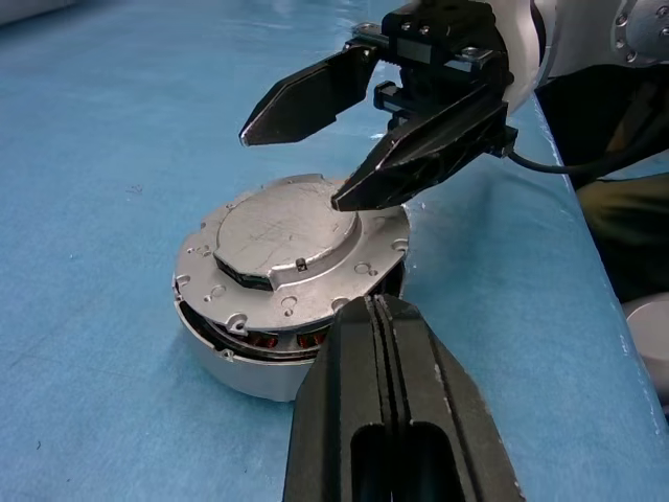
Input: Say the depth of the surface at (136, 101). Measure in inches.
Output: 14.0
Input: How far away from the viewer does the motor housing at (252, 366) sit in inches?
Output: 5.3
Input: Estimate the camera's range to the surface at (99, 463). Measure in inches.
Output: 5.6
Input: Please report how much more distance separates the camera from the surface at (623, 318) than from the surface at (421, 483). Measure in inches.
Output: 5.1
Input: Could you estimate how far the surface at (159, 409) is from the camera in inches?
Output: 6.1
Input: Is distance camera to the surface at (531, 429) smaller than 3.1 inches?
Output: nope
